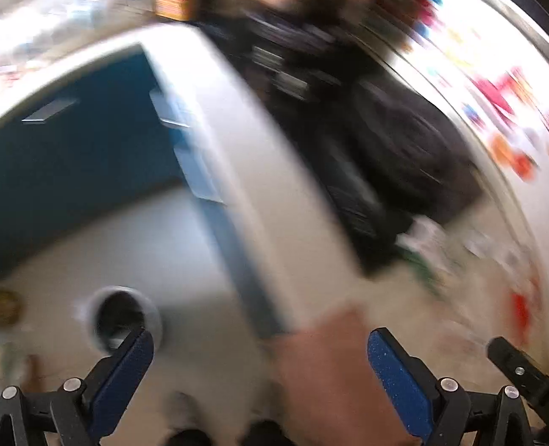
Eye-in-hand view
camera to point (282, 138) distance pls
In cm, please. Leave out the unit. 34.5
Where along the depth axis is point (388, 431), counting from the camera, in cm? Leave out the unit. 21.2
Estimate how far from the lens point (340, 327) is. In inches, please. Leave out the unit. 10.1
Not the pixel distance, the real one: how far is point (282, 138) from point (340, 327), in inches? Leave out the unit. 9.9
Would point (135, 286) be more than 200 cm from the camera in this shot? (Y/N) N
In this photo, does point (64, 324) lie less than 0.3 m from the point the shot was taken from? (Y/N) N
